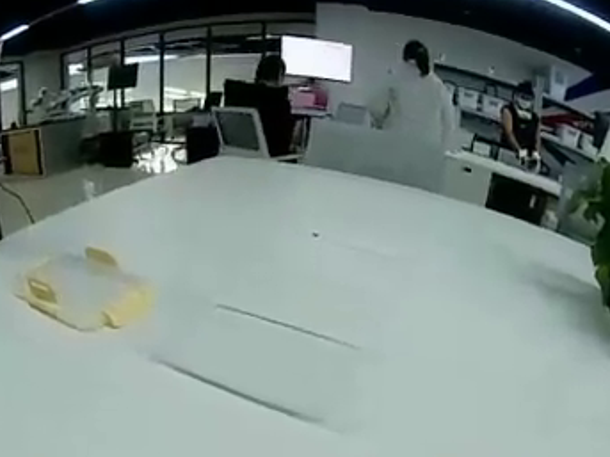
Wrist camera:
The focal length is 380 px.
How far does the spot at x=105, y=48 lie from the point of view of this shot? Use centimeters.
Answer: Close to 488.4 centimeters.
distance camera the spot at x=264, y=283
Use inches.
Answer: Its depth is about 17.7 inches.
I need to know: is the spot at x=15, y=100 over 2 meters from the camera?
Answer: Yes.
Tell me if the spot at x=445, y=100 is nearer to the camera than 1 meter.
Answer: No.
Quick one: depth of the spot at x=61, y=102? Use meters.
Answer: The camera is 3.928 meters from the spot at x=61, y=102.
